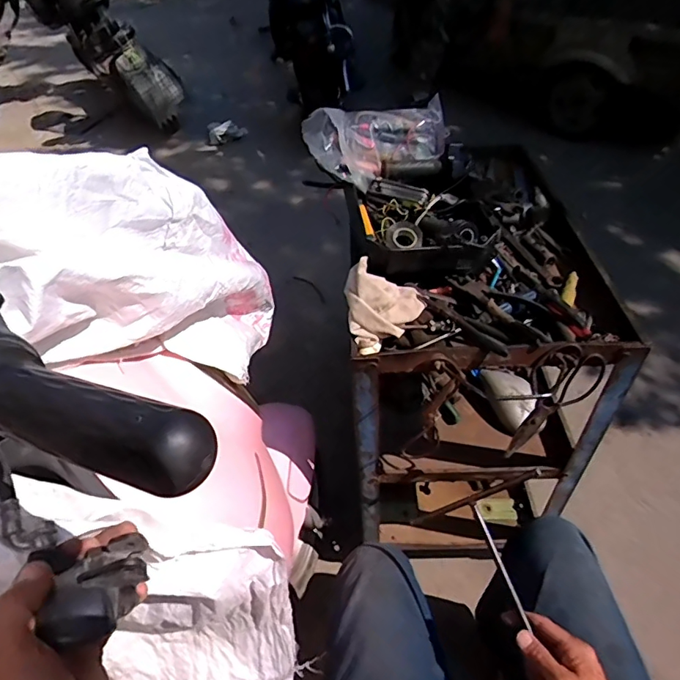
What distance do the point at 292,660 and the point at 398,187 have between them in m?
0.697

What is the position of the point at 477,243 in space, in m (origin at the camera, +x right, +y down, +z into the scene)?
(0.200, -0.140, 0.706)

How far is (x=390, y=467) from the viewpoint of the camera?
88.8 centimetres

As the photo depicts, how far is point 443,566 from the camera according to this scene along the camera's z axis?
109.1cm

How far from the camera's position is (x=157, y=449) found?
173 mm

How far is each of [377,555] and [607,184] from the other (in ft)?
6.811

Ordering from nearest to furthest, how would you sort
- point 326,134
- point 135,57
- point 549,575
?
1. point 549,575
2. point 326,134
3. point 135,57

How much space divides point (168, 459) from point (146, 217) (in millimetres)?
392

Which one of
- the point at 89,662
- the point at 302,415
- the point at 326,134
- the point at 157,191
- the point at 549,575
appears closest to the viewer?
the point at 89,662

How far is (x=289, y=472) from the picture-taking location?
33.61 inches

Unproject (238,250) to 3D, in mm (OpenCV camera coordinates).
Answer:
(-147, -129, 703)

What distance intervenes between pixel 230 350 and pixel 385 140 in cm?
49.4

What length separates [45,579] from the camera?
1.010ft

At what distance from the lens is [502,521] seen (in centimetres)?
110.2

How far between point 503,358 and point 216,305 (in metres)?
0.387

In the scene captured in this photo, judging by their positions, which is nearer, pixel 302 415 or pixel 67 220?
pixel 67 220

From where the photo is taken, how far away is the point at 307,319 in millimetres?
1606

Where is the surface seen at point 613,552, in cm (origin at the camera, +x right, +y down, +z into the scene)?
(63.3, 49.3, 112.3)

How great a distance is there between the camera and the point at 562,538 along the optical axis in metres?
0.676

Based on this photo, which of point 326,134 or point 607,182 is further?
point 607,182

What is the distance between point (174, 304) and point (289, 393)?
1090 mm

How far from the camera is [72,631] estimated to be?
0.306 metres

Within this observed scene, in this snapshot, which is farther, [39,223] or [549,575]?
[549,575]
